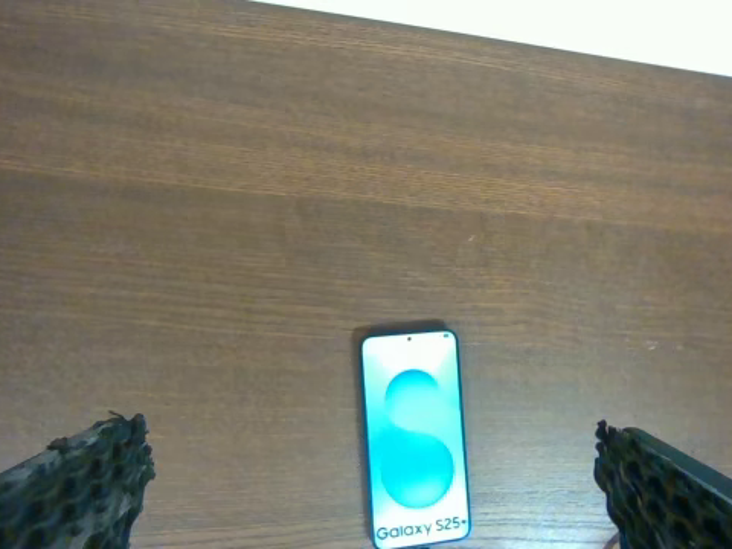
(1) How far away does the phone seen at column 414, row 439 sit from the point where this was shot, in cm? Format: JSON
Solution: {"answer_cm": 36.4}
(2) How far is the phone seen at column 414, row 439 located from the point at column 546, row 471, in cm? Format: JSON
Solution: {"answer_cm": 11.8}
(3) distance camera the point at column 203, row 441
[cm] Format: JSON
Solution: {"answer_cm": 35.4}
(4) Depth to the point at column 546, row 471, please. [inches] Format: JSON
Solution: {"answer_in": 15.3}
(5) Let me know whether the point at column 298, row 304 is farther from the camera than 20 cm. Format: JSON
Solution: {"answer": true}
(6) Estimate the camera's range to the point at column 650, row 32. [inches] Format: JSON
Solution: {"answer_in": 15.6}
